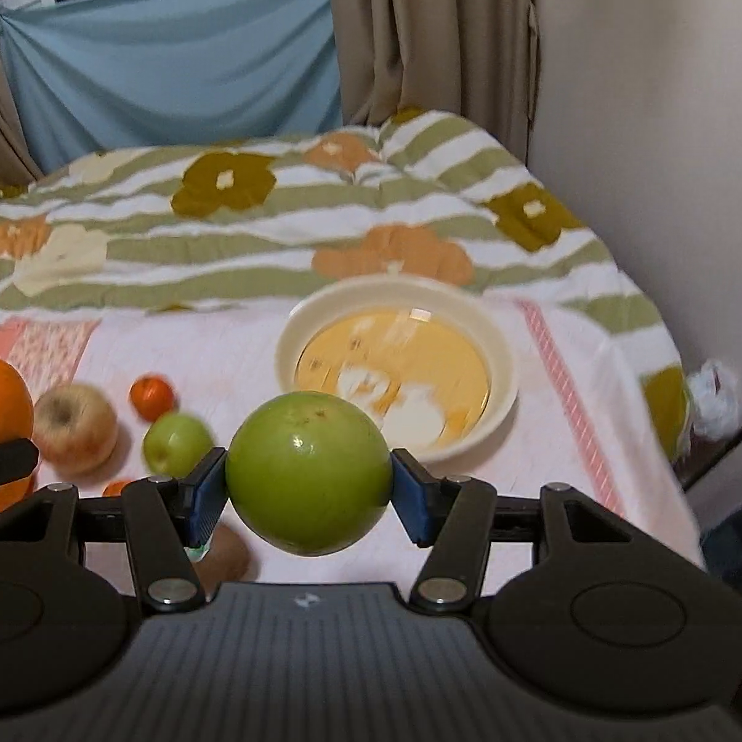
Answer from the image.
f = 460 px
how wide would u say the green apple at (306, 463) is
Use mm. -> 47 millimetres
Camera-to-green apple at (306, 463) range, in mm? -> 116 millimetres
